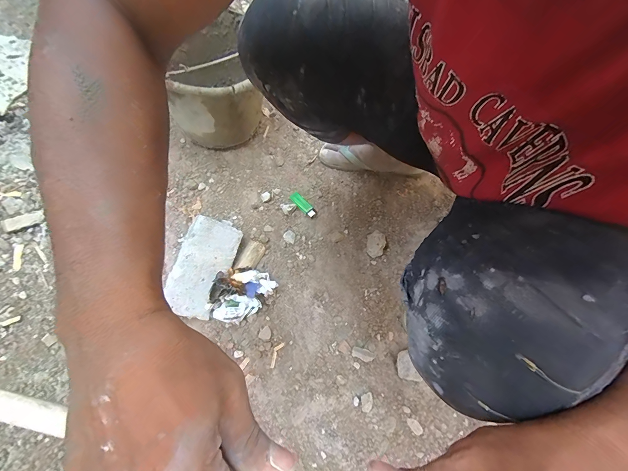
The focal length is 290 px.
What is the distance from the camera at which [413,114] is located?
16.64 inches

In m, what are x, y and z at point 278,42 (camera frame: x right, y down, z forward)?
(-0.041, -0.223, 0.335)

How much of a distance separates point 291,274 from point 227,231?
0.542ft

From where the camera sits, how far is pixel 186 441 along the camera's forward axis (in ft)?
0.451

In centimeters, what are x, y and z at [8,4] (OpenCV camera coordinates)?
(-108.9, -82.3, 103.6)

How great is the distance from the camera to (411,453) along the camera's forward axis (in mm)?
518

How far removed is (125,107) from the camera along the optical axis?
18.9 cm

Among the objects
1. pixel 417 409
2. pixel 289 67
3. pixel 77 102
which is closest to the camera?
pixel 77 102

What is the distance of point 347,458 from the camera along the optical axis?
513 mm

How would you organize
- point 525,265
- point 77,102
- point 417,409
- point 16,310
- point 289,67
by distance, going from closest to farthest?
1. point 77,102
2. point 525,265
3. point 289,67
4. point 417,409
5. point 16,310

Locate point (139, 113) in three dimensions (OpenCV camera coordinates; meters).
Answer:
(-0.118, -0.082, 0.196)

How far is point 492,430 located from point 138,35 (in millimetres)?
344

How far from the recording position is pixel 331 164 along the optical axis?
2.427 ft

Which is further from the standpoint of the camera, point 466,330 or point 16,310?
point 16,310

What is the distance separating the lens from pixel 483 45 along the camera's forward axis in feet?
0.654

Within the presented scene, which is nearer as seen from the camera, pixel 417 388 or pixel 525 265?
pixel 525 265

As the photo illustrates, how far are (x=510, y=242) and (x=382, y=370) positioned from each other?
43.9cm

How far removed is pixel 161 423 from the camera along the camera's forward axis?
138 mm

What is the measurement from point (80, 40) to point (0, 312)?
720 millimetres

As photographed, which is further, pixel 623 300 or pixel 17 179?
pixel 17 179

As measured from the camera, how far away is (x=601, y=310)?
0.584 ft

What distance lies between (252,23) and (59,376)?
0.710 meters

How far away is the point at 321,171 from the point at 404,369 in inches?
19.21
